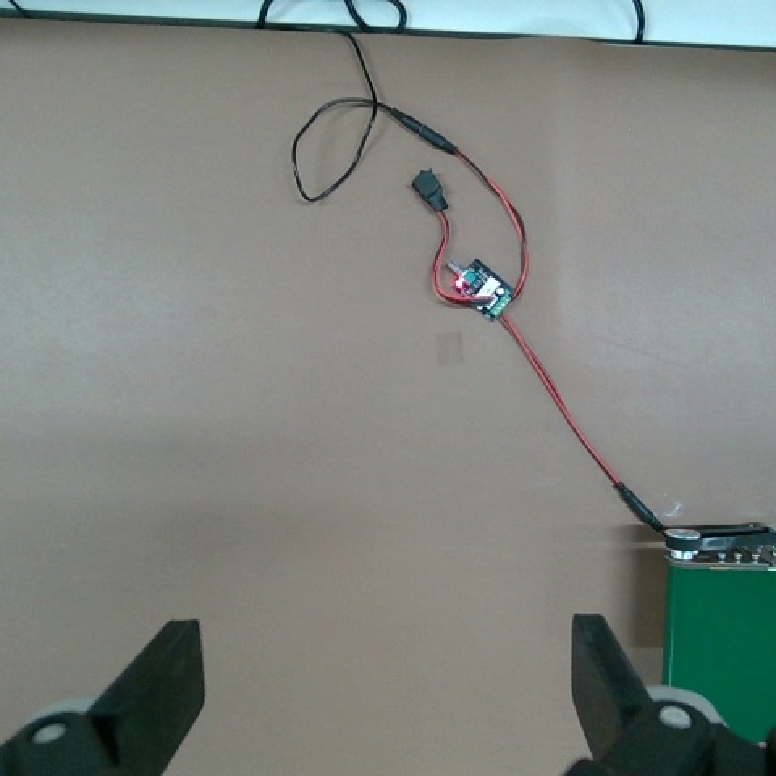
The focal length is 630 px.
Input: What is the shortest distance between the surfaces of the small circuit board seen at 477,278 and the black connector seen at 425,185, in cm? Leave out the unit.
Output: 5
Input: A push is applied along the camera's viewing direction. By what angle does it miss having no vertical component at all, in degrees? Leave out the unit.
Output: 86
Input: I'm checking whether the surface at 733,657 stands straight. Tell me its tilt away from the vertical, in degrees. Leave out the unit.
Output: 88
